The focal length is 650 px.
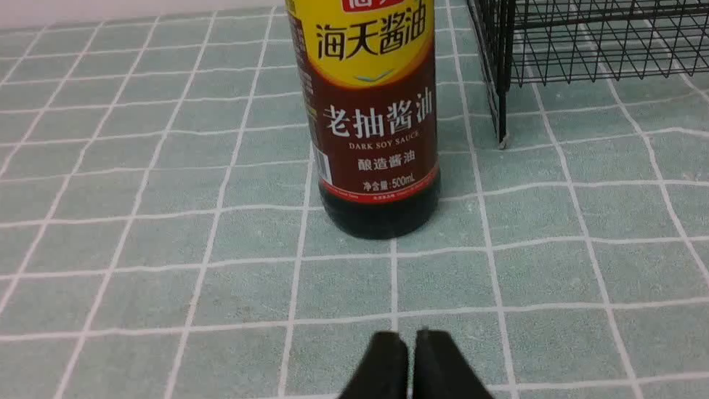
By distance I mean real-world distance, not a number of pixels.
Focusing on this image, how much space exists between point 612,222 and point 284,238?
0.17 m

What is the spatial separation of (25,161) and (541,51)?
0.34 meters

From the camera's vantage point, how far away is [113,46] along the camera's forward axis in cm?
52.5

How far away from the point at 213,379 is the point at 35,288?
114 millimetres

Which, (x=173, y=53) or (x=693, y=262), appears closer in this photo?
(x=693, y=262)

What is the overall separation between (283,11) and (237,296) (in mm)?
307

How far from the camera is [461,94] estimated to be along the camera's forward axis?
0.43m

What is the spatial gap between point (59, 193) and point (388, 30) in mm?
235

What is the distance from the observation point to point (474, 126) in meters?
0.40

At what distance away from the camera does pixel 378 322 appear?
0.29m

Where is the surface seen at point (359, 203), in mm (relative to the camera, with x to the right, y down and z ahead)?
(3, 2, 309)

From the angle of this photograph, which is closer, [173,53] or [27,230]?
[27,230]

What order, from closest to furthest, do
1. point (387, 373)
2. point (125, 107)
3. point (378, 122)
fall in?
point (387, 373) → point (378, 122) → point (125, 107)

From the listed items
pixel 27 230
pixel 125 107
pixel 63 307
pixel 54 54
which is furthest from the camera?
pixel 54 54

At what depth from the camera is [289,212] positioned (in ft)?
1.17

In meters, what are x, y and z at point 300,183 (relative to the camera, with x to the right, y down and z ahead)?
(-0.030, -0.009, 0.373)

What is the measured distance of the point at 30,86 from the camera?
489 mm

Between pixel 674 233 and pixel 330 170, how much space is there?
0.561 ft

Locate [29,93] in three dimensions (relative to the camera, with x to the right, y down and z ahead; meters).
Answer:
(-0.228, -0.074, 0.481)

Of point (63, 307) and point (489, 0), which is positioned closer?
point (63, 307)

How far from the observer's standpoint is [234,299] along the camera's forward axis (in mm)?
312

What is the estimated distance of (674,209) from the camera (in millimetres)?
326

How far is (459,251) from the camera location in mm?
320
